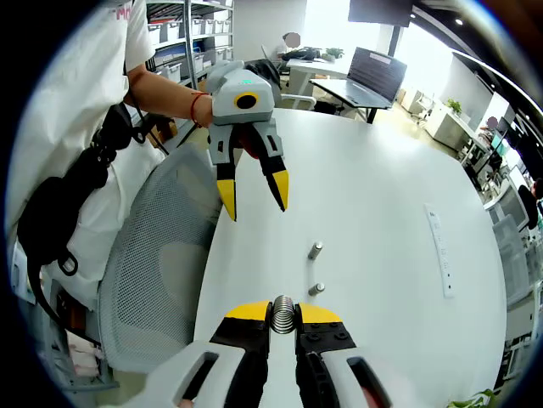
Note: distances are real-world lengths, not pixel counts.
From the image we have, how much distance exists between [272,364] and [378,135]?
32.09 inches

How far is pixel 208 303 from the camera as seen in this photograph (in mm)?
281

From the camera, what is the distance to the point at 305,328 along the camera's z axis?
7.7 cm

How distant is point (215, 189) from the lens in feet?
1.330

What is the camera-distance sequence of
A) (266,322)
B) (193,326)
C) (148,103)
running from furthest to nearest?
(193,326) → (148,103) → (266,322)

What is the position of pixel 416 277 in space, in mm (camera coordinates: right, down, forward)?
(316, 138, 313)

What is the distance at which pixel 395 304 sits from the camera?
284 millimetres

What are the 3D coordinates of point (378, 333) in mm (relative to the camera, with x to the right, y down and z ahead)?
(190, 222, 255)

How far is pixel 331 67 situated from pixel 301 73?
1.271 ft

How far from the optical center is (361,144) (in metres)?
0.553

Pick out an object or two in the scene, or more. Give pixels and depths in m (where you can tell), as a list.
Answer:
- mesh chair (153, 281)
- spring (282, 310): 0.103 m

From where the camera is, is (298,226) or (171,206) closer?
(171,206)

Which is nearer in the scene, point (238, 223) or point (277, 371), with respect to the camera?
point (277, 371)

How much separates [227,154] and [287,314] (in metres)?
0.183

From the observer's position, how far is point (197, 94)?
0.223m

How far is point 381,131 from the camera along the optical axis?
637mm

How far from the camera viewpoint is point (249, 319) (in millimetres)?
82

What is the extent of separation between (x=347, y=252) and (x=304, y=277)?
10.6 cm
